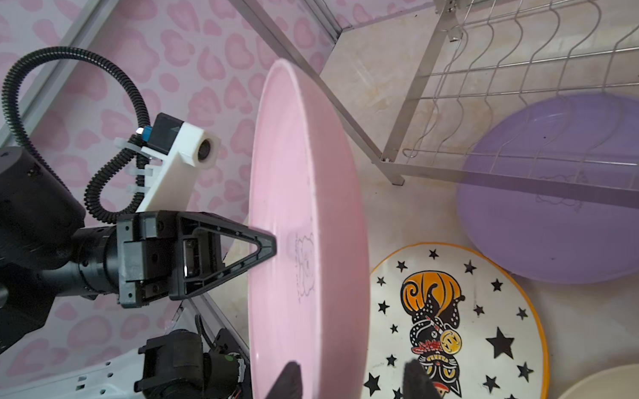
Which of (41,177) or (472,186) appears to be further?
(472,186)

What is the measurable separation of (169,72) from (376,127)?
0.453m

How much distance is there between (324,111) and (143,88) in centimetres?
65.5

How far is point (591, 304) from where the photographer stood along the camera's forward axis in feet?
0.749

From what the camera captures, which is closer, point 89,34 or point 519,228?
point 519,228

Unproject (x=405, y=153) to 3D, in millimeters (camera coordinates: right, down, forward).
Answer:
(140, -69, 454)

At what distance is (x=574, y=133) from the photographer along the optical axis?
285 mm

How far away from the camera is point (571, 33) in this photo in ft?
1.111

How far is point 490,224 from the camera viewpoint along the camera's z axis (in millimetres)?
312

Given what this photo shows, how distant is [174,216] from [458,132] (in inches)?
14.53

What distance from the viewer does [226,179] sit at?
760 mm

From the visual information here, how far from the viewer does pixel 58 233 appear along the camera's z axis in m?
0.241

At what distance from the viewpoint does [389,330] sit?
338 mm

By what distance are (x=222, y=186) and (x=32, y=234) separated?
53.5cm

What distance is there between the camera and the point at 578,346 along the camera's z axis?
0.733 feet

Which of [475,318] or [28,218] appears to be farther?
[475,318]

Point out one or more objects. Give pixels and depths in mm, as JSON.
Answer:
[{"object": "pink plate", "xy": [296, 222], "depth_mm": 211}]

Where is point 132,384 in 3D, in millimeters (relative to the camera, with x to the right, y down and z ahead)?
(-235, 221, 380)
